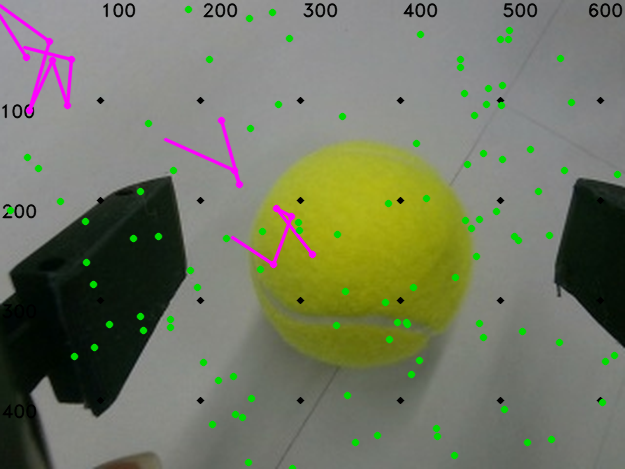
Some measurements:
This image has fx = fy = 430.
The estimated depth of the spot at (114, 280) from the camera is 7.3 cm.
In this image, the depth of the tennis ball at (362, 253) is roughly 9.8 cm.
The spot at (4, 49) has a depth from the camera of 19.7 cm.
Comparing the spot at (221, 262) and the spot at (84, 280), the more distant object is the spot at (221, 262).
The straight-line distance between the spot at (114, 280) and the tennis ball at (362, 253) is 5.1 cm.
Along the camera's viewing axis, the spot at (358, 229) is 9.9 cm out.
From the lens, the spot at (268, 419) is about 14.1 cm away.
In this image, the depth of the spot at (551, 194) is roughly 17.7 cm.
